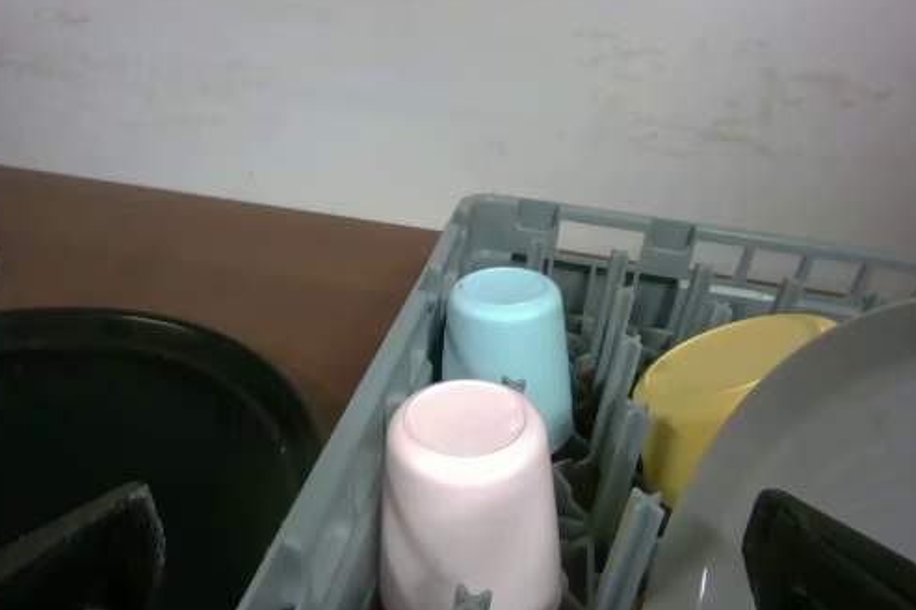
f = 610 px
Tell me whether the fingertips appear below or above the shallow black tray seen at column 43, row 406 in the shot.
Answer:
below
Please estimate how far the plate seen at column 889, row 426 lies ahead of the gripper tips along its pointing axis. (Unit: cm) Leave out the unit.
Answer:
9
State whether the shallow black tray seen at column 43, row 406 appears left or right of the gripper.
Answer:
left
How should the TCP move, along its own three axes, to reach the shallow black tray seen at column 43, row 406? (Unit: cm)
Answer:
left: 24 / down: 13 / forward: 22
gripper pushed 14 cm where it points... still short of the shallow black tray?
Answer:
yes
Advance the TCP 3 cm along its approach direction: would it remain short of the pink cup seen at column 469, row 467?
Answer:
yes
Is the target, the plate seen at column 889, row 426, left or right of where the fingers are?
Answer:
right
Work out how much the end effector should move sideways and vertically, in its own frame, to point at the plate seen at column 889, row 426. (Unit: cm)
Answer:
right: 14 / down: 5
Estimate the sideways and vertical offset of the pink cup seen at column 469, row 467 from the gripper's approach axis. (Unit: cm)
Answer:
right: 1 / down: 6
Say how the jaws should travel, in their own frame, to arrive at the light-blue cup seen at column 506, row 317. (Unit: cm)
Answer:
right: 3 / down: 6 / forward: 18
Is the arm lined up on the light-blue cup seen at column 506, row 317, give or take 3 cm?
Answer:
no
